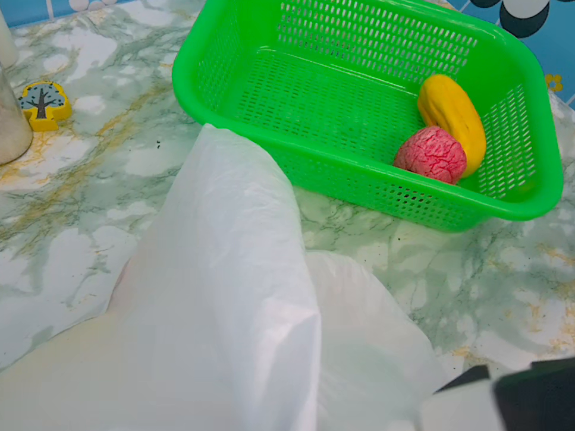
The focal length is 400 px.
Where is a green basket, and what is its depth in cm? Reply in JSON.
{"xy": [308, 57], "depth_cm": 53.9}
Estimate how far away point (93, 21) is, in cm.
52.0
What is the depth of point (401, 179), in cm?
34.2
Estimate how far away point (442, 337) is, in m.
0.384
